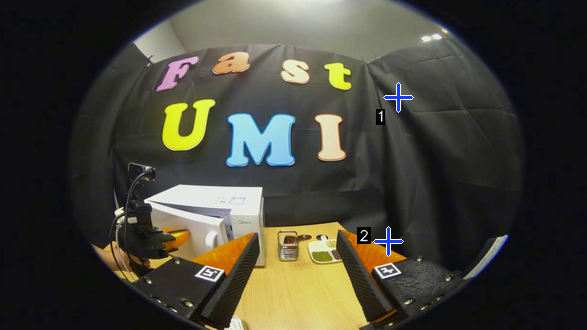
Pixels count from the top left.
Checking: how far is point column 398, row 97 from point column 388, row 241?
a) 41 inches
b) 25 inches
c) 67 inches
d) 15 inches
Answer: a
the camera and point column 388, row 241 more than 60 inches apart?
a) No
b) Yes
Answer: a
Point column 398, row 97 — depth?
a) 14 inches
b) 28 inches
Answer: b
